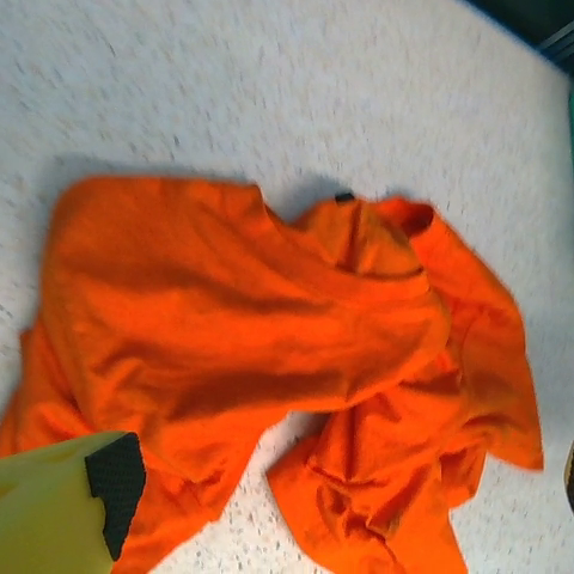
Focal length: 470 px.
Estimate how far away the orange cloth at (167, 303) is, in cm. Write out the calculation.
Actual size ≈ 15.5 cm
Edges: (80, 184), (261, 432)
Apparent size = sqrt((261 - 80)^2 + (432 - 184)^2) = 307 px
Depth = focal length * actual size / apparent size = 470 * 15.5 / 307 = 23.7 cm
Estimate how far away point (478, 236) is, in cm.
44.0
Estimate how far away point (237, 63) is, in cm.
32.0
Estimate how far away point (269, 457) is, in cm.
28.1
